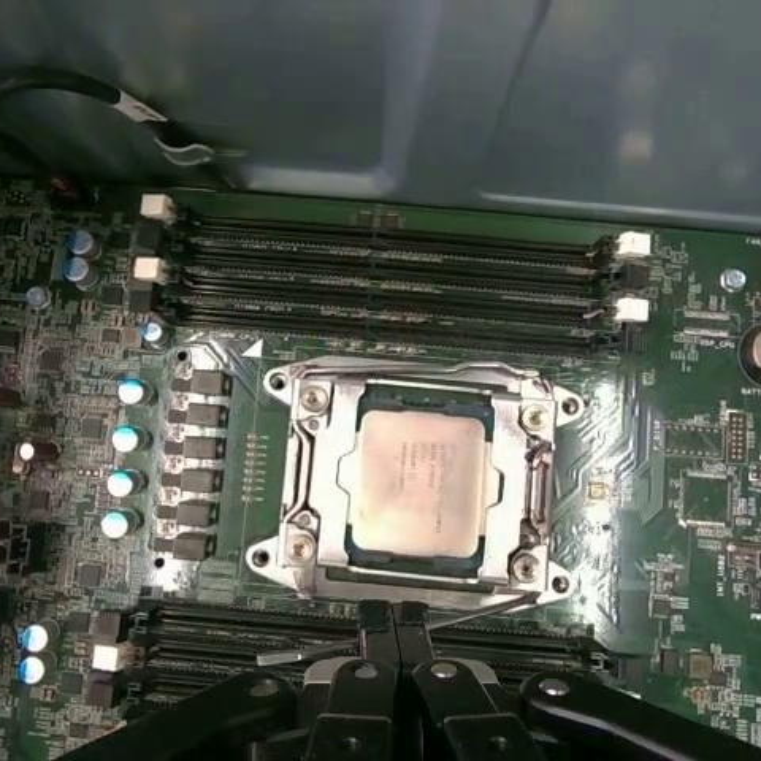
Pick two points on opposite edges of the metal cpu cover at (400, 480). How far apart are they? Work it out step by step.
True size ≈ 8.2 cm
Edges: (284, 473), (550, 490)
Apparent size = sqrt((550 - 284)^2 + (490 - 473)^2) = 267 px
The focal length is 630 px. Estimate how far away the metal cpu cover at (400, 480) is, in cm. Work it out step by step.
Depth = focal length * true size / apparent size = 630 * 8.2 / 267 = 19.3 cm
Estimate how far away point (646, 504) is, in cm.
19.9
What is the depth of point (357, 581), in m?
0.20
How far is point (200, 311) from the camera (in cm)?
20.2
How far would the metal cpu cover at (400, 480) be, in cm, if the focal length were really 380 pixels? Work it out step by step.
Depth = focal length * true size / apparent size = 380 * 8.2 / 267 = 11.7 cm
